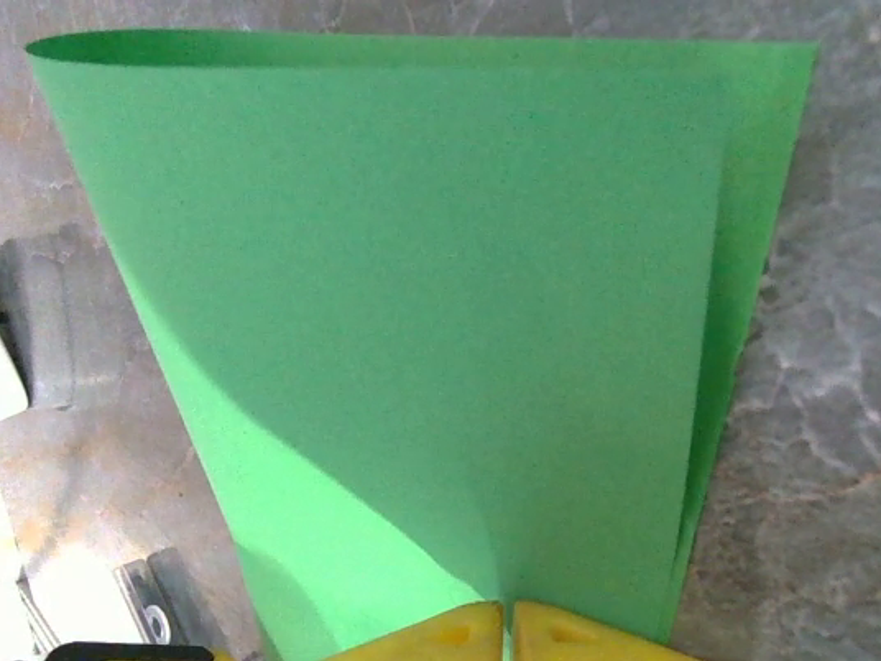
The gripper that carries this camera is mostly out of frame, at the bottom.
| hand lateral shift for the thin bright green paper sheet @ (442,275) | 0.9 cm left. |
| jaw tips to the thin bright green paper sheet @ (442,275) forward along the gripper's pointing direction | 0.6 cm. |
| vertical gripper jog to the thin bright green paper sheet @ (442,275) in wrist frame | 5.1 cm up. |
